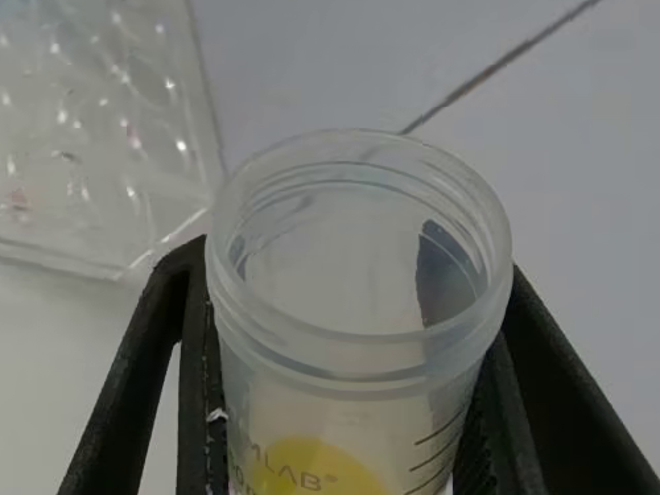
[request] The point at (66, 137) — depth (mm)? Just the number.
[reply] 424
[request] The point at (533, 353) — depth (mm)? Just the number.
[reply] 103
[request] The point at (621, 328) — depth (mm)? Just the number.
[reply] 351
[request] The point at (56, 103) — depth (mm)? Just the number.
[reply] 430
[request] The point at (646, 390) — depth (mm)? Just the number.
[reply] 339
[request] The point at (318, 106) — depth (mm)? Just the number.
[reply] 485
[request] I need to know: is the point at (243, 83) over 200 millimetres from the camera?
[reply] yes
